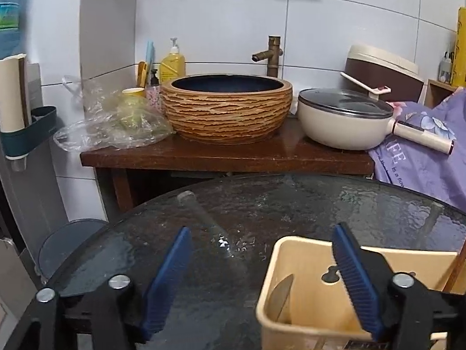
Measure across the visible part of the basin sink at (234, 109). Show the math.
Real span ≈ 35.1 cm
Edge pixels: (162, 109), (289, 109)
Span in pixels = 289 - 162 = 127 px
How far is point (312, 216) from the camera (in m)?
0.463
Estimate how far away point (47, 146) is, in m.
0.656
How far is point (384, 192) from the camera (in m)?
0.548
